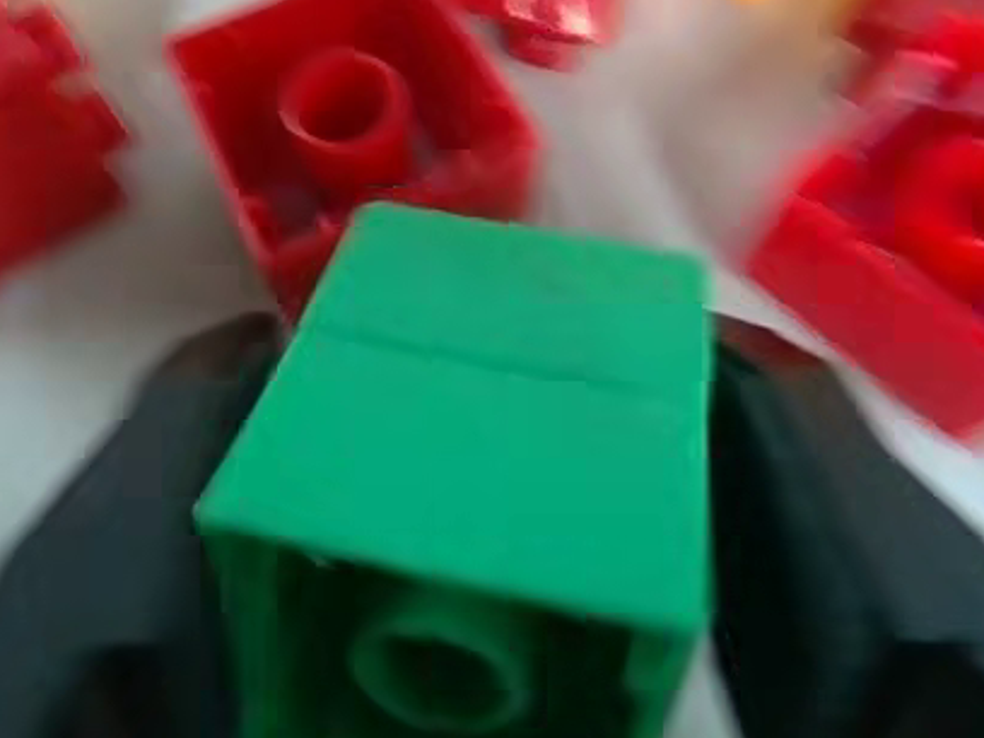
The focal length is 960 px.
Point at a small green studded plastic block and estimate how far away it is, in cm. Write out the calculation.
Position in the image: (469, 505)
Edges: (215, 472), (709, 568)
Span in pixels = sqrt((709 - 215)**2 + (568 - 472)**2) = 503 px
True span ~ 3.3 cm
Depth = focal length * true span / span in pixels = 960 * 3.3 / 503 = 6.3 cm
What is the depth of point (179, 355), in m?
0.09
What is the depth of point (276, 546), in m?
0.07
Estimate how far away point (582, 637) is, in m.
0.07
